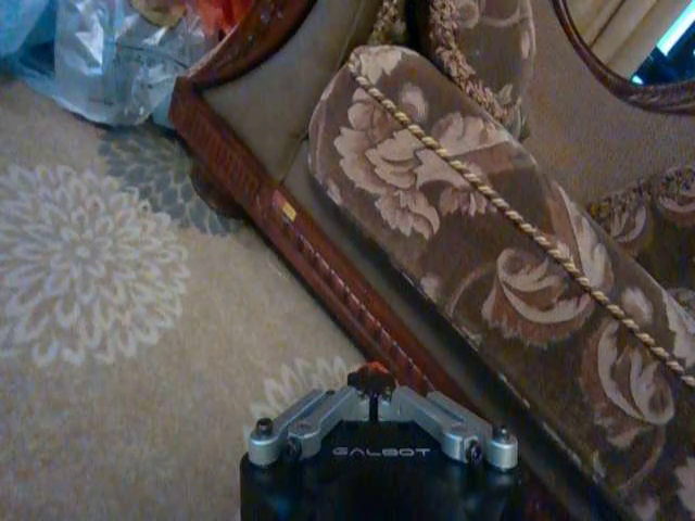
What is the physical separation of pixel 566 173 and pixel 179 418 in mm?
1212

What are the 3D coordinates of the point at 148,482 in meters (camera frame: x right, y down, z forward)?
(-0.264, 0.213, 0.454)

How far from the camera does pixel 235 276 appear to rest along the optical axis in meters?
0.729

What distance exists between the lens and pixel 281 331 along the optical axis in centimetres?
71.8

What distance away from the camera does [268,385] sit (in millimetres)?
635

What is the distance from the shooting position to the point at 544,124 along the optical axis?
1166 millimetres

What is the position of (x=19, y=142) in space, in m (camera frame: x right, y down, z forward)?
(-0.576, -0.156, 0.609)

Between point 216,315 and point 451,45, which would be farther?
point 216,315

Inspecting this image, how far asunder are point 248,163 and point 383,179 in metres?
0.313

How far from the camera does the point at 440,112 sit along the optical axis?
0.526 metres

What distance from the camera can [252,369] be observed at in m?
0.633

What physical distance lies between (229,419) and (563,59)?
1.306 metres

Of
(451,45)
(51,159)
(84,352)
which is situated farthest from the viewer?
(51,159)

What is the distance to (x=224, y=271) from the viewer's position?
2.369 feet

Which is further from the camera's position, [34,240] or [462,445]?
[34,240]

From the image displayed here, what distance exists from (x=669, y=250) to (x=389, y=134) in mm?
911

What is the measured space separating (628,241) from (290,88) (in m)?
0.957

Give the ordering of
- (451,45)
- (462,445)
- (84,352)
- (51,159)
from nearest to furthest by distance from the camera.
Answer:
(462,445)
(84,352)
(451,45)
(51,159)

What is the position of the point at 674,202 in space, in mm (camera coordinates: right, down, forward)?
(881, -125, 961)

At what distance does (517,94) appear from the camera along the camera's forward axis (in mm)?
650

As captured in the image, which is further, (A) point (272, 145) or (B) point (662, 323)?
(A) point (272, 145)

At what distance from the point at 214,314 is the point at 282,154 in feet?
0.851

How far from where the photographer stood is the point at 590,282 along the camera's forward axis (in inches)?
19.48
